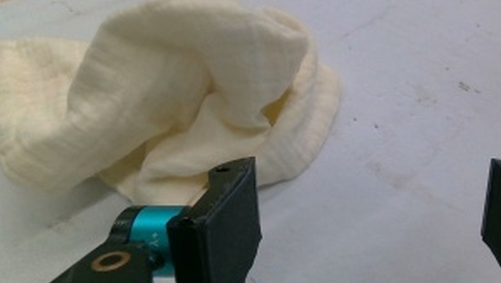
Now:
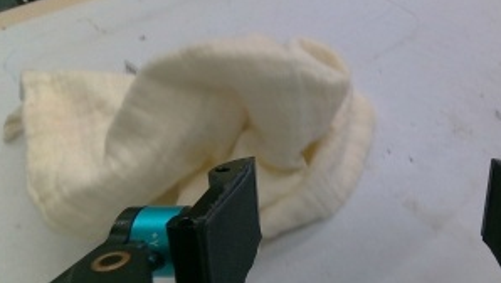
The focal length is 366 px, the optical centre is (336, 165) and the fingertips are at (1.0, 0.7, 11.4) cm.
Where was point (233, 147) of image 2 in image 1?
[199, 110]
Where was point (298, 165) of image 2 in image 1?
[261, 125]
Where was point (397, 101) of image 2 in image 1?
[364, 74]
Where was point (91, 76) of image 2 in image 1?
[57, 43]
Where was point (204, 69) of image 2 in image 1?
[163, 24]
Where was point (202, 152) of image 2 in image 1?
[168, 114]
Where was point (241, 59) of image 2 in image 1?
[197, 12]
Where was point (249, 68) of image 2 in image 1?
[206, 21]
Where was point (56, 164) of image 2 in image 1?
[17, 119]
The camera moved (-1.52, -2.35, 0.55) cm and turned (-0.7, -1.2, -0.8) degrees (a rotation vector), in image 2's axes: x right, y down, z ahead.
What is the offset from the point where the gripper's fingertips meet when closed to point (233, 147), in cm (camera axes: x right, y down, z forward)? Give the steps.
In image 1: (199, 110)
Lens distortion: small
Corrected for the turn = (199, 110) rotated by (0.7, 1.2, 0.8) degrees = (208, 104)
Parallax in y = 104 − 147 = -43 px
Pixels from centre = 104 − 165 = -61 px
Depth = (focal length × move down − pixels from centre × move ahead) ÷ parallax = (366 × (-2.35) − (-61) × 0.55) ÷ (-43) = (-860.1 − (-33.55)) ÷ (-43) = -826.55 ÷ (-43) = 19.2 cm
Right of the camera = (x − centre x) × depth ÷ focal length = (233 − 336) × 19.2 ÷ 366 = -5.4 cm
Down from the camera = (y − centre y) × depth ÷ focal length = (147 − 165) × 19.2 ÷ 366 = -0.9 cm
From the fingertips = (right, down, depth) − fingertips = (-5.4, -0.9, 19.2) − (1.0, 0.7, 11.4) = (-6.4, -1.6, 7.8) cm
Between the fingers? no
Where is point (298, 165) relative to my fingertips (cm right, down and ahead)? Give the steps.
In image 1: (261, 125)
Lens distortion: small
Corrected for the turn = (261, 125) rotated by (0.7, 1.2, 0.8) degrees = (269, 120)
Parallax in y = 120 − 165 = -45 px
Pixels from centre = 120 − 165 = -45 px
Depth = (focal length × move down − pixels from centre × move ahead) ÷ parallax = (366 × (-2.35) − (-45) × 0.55) ÷ (-45) = (-860.1 − (-24.75)) ÷ (-45) = -835.35 ÷ (-45) = 18.6 cm
Right of the camera = (x − centre x) × depth ÷ focal length = (298 − 336) × 18.6 ÷ 366 = -1.9 cm
Down from the camera = (y − centre y) × depth ÷ focal length = (165 − 165) × 18.6 ÷ 366 = 0.0 cm
From the fingertips = (right, down, depth) − fingertips = (-1.9, 0.0, 18.6) − (1.0, 0.7, 11.4) = (-2.9, -0.7, 7.2) cm
Between the fingers? no
